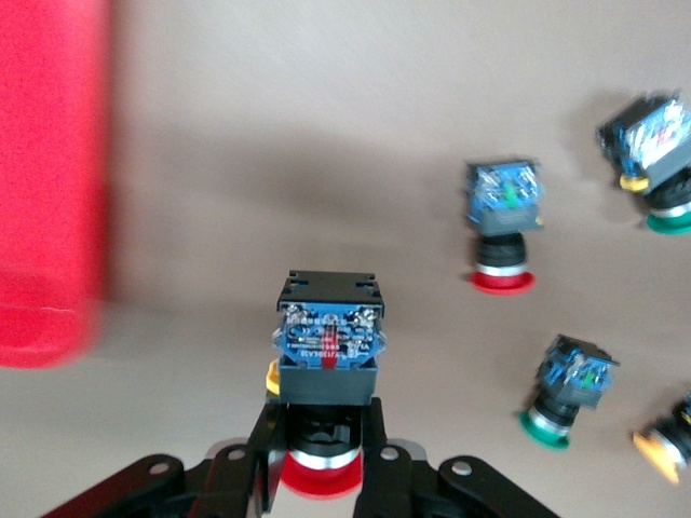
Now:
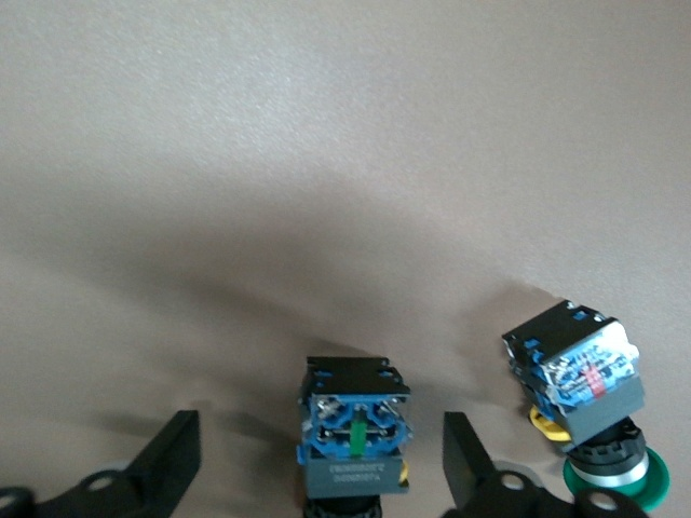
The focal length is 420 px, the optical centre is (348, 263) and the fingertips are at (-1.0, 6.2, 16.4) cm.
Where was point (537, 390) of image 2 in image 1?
[623, 160]
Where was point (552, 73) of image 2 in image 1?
out of view
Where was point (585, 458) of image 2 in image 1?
[661, 200]
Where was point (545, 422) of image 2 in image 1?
[630, 181]
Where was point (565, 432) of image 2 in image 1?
[643, 181]
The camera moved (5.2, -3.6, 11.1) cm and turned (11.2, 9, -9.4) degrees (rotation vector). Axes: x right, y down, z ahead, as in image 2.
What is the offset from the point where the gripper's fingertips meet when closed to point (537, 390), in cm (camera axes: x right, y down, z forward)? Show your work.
Match in image 1: (623, 160)
Lens distortion: small
With the camera's turn undone = (623, 160) rotated by (-11.2, -9, 9.4) degrees = (538, 285)
Shift in y = 285 − 390 = -105 px
Pixels from centre = 285 − 263 = 22 px
Depth = (focal length × move down − pixels from centre × move ahead) / shift = (420 × (-3.6) − 22 × 11.1) / (-105) = (-1512 − 244.2) / (-105) = -1756.2 / (-105) = 16.7 cm
Right of the camera = (x − centre x) × depth / focal length = (537 − 348) × 16.7 / 420 = 7.5 cm
Down from the camera = (y − centre y) × depth / focal length = (390 − 263) × 16.7 / 420 = 5.0 cm
Offset = (right, down, depth) − fingertips = (7.5, 5.0, 16.7) − (-1.0, 6.2, 16.4) = (8.5, -1.2, 0.3) cm
Is that point where the fingertips would close? no
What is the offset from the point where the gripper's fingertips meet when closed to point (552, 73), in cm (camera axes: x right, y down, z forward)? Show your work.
Match in image 1: out of view, so can't triangulate
Depth by eye ≈ 15.3 cm
Right of the camera = (x − centre x) × depth / focal length = (552 − 348) × 15.3 / 420 = 7.4 cm
Down from the camera = (y − centre y) × depth / focal length = (73 − 263) × 15.3 / 420 = -6.9 cm
Offset = (right, down, depth) − fingertips = (7.4, -6.9, 15.3) − (-1.0, 6.2, 16.4) = (8.4, -13.1, -1.1) cm
Is that point where the fingertips would close? no
